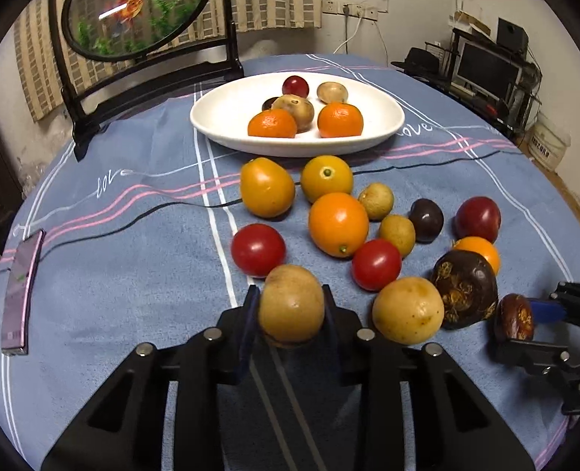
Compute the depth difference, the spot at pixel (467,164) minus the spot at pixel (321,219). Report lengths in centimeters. 7.6 cm
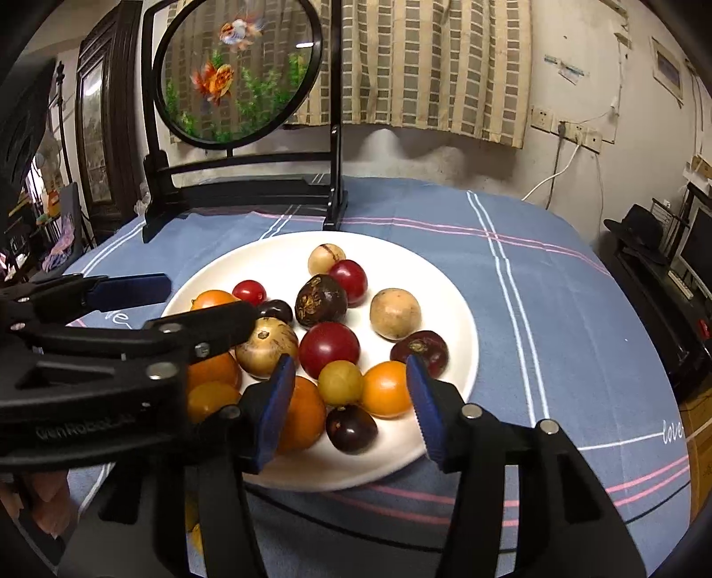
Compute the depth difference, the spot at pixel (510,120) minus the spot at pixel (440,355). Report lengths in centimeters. 44.4 cm
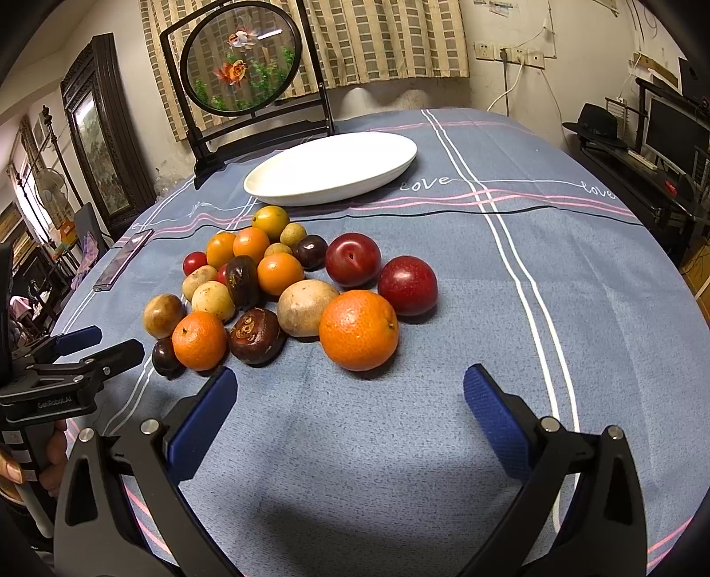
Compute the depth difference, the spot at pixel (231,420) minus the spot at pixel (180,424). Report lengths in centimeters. 8.4 cm
